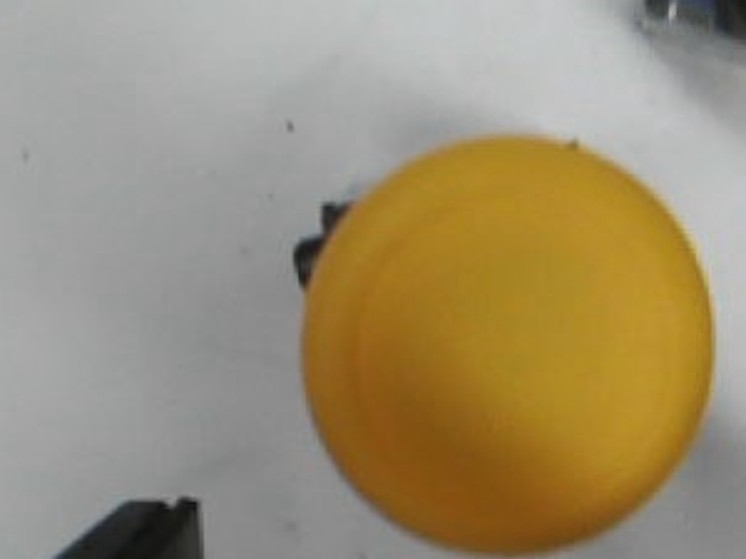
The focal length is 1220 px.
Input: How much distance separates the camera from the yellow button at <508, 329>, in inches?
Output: about 4.3 inches
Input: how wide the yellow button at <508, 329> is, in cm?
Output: about 3.7 centimetres
